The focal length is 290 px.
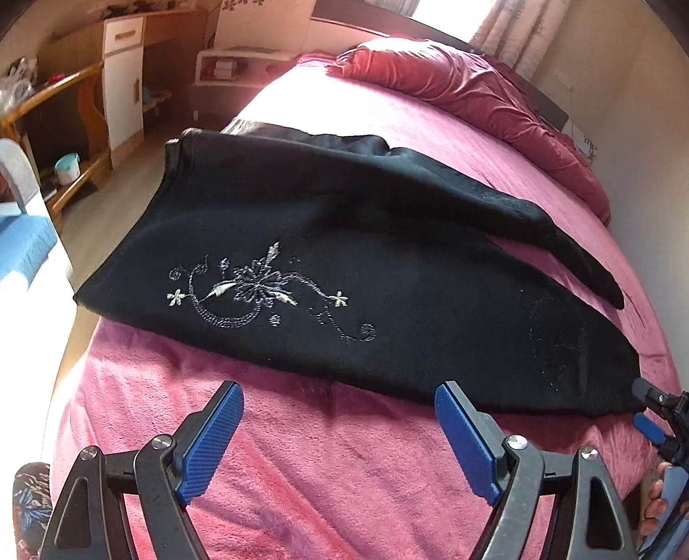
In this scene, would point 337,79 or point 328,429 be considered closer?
point 328,429

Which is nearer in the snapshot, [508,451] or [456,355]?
[508,451]

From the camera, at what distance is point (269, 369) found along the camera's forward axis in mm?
180

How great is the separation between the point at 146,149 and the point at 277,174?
4.323ft

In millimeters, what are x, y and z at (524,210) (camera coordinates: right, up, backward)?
(273, 111, -360)

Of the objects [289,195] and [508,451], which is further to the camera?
[289,195]

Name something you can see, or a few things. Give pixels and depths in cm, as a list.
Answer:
- flower embroidery (260, 296): 20.0 cm
- pink bed (326, 481): 14.0 cm

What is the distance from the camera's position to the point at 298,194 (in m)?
0.273

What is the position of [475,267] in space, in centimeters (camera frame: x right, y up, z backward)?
(14.3, 1.6, -28.7)

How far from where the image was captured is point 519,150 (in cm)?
95.4

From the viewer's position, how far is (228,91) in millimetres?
1156

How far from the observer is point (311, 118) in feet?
1.491

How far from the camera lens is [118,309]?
16.7 cm

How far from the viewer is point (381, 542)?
11.7 centimetres

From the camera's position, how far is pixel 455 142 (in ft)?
2.020

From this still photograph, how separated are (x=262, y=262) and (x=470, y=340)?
0.618ft

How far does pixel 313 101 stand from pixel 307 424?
61.3 cm

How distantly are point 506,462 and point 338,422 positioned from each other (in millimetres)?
127
